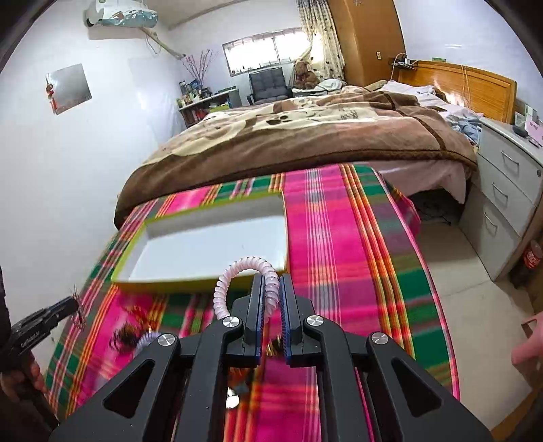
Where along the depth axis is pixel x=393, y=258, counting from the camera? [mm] I'd estimate 217 mm.
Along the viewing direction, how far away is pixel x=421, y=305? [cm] 16.4 cm or so.
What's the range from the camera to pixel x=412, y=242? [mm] Maybe 224 mm.
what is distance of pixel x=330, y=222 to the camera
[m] Estimated at 0.290 m.
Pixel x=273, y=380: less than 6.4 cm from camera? no
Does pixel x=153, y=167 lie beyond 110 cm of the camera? no
